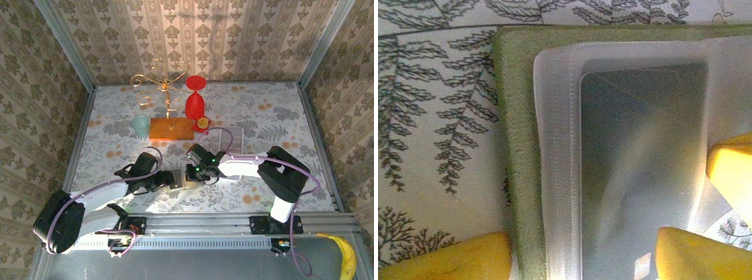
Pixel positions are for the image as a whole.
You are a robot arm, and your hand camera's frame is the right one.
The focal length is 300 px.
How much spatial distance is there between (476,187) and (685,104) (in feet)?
0.278

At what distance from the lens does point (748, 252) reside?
71 millimetres

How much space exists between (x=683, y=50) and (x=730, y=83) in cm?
4.4

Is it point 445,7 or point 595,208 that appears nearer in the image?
point 445,7

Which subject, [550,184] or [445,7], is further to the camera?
[550,184]

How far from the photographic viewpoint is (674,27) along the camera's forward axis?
108 mm

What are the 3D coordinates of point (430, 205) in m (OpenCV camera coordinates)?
(-0.035, 0.017, 0.078)

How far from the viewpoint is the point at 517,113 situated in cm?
8.0

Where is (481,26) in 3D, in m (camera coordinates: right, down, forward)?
(-0.020, -0.028, 0.073)

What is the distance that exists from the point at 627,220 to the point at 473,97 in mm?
74

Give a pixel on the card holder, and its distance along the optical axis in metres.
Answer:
(517, 143), 0.082 metres

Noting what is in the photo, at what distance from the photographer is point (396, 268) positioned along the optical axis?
0.072m

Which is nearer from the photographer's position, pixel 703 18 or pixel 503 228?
pixel 503 228

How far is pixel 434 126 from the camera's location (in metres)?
0.073

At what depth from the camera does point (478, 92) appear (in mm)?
77

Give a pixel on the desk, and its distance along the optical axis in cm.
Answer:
[421,68], 6.8 cm

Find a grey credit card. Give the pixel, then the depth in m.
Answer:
(642, 166), 0.111 m

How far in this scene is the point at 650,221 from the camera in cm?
12.4

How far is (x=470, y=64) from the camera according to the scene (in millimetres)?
74

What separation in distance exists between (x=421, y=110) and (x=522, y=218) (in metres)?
0.042
